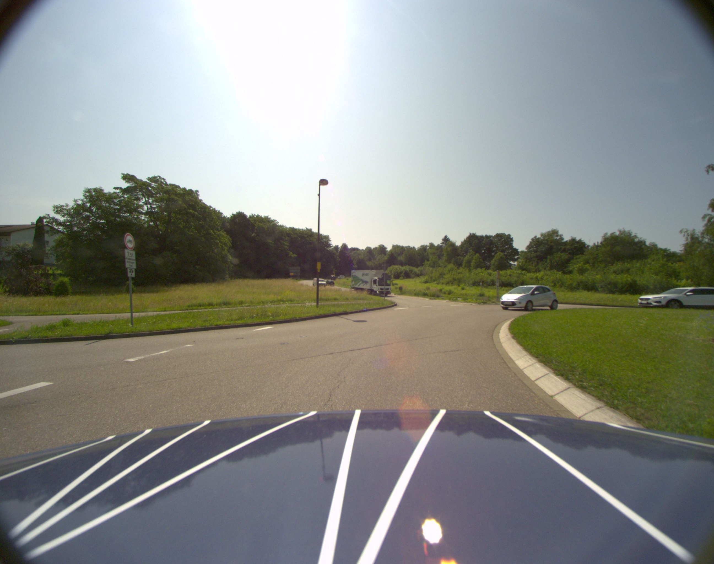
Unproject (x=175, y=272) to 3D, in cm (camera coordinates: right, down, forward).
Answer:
(-3454, -231, 4720)

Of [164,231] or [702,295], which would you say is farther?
[164,231]

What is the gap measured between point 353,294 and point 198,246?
116 feet

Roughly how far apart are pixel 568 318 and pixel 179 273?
55.8 meters

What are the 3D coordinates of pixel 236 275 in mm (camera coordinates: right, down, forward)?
(-34707, -2526, 71207)

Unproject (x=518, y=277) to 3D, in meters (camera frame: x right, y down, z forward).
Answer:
(26.68, -1.19, 41.82)

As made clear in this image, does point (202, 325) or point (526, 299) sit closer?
point (202, 325)

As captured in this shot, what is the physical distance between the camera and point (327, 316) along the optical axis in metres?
12.5

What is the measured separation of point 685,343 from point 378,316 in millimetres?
9785

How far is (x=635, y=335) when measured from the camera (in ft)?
21.5

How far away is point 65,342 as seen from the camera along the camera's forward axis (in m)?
7.29

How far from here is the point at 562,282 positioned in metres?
39.0

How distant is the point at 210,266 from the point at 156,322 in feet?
158

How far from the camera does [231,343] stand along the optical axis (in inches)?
290

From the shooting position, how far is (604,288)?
3465 cm

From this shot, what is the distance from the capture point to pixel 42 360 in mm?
5896

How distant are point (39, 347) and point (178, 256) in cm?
4433

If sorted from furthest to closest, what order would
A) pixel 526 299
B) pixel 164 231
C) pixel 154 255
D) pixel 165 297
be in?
pixel 164 231 → pixel 154 255 → pixel 165 297 → pixel 526 299

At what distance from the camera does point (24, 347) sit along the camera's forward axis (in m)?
6.97

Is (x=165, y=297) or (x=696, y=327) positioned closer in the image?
(x=696, y=327)

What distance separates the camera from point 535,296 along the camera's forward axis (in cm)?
1448

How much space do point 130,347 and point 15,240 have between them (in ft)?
263

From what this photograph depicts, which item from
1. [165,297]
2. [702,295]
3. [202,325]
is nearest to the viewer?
[202,325]
